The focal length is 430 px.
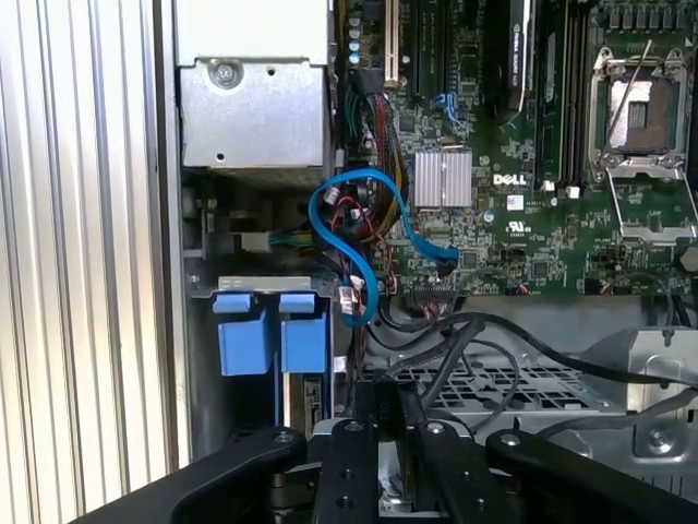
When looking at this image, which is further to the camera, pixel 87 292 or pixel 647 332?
pixel 87 292

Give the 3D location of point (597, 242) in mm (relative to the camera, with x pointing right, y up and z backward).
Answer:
(203, 20, -350)

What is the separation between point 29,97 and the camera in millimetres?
342

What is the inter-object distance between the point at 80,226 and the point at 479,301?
335 mm

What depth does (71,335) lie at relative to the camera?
0.360 meters

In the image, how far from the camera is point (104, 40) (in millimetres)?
341

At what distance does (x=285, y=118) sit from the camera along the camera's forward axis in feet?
0.622

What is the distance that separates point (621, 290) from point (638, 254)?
33 millimetres

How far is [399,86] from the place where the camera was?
0.328m

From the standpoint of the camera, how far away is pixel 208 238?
219mm

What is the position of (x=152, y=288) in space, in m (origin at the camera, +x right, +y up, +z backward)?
(-0.164, -0.017, -0.361)

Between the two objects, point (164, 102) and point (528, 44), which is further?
point (528, 44)

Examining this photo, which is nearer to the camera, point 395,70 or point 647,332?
point 647,332

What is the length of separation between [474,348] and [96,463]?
0.340 meters

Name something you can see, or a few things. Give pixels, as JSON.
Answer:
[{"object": "loose blue wire", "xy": [364, 270]}]

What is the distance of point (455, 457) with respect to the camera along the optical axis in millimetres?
94

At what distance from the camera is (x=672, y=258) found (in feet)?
1.146

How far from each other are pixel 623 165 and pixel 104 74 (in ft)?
1.375
